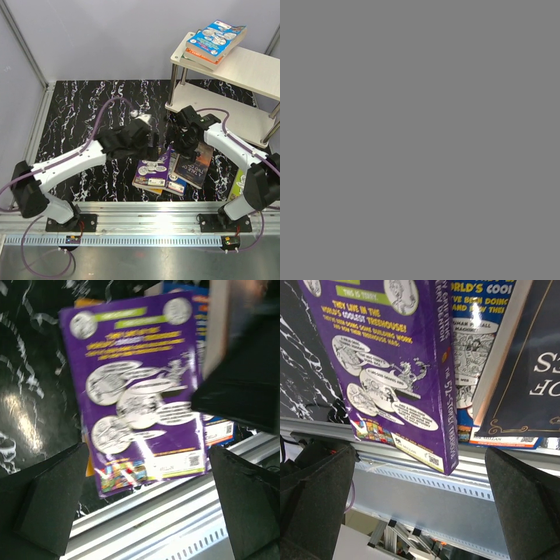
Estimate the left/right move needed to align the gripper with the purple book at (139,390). left by 0.4 inches
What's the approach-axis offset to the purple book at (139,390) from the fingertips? 3.7 inches
